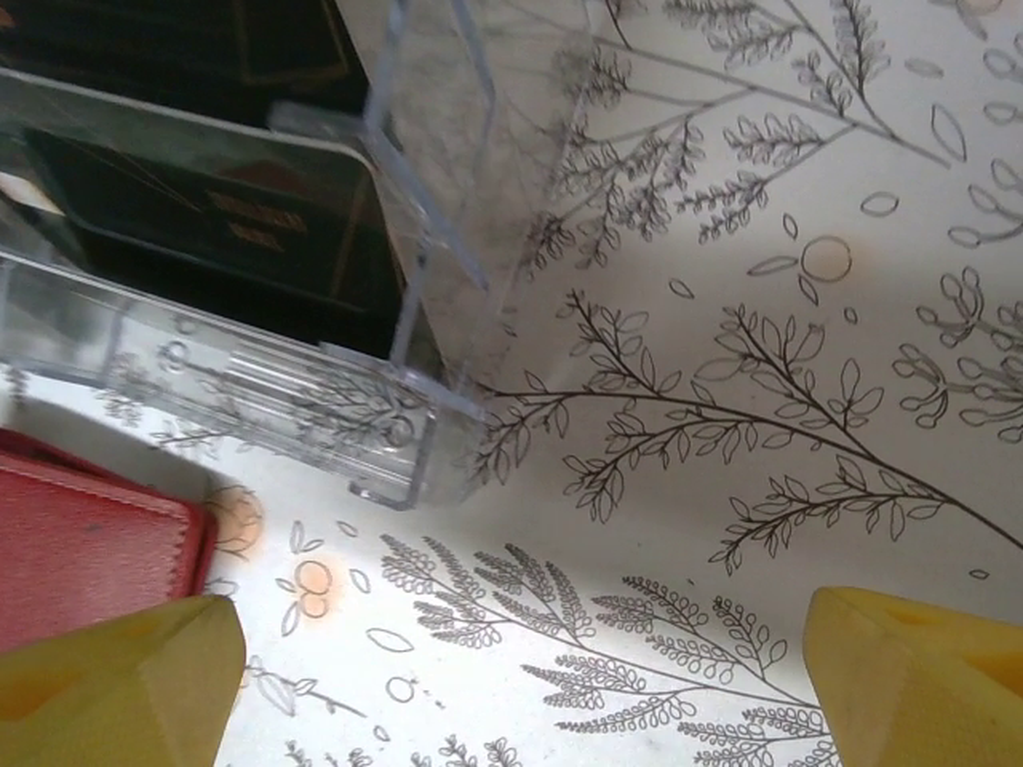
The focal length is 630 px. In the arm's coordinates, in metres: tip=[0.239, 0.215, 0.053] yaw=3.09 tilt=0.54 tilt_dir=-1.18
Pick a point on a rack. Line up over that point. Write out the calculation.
Rack: at (378, 419)
Spot straight below the gripper: (567, 559)
Error right in the picture ~ -0.043 m
Error up in the picture ~ 0.030 m
Picture right, in the arm's axes = (cos(yaw), sin(yaw)) = (cos(3.09), sin(3.09)) = (-0.999, 0.052)
Picture up, in the arm's axes = (-sin(yaw), cos(yaw)) = (-0.052, -0.999)
Move = error right * picture right + error up * picture up = -0.043 * (-0.999, 0.052) + 0.030 * (-0.052, -0.999) = (0.041, -0.032) m
Target = tip + move = (0.239, 0.215) + (0.041, -0.032) = (0.280, 0.183) m
Length of the move = sqrt(0.041**2 + (-0.032)**2) = 0.052 m
Lined up before the move (within 0.02 m)? 0.052 >= 0.02, so no
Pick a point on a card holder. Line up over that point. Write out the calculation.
Card holder: at (83, 547)
Spot straight below the gripper: (567, 559)
Error right in the picture ~ -0.111 m
Error up in the picture ~ 0.001 m
Picture right, in the arm's axes = (cos(yaw), sin(yaw)) = (cos(3.09), sin(3.09)) = (-0.999, 0.052)
Picture up, in the arm's axes = (-sin(yaw), cos(yaw)) = (-0.052, -0.999)
Move = error right * picture right + error up * picture up = -0.111 * (-0.999, 0.052) + 0.001 * (-0.052, -0.999) = (0.111, -0.007) m
Target = tip + move = (0.239, 0.215) + (0.111, -0.007) = (0.350, 0.208) m
Length of the move = sqrt(0.111**2 + (-0.007)**2) = 0.111 m
Lined up before the move (within 0.02 m)? 0.111 >= 0.02, so no
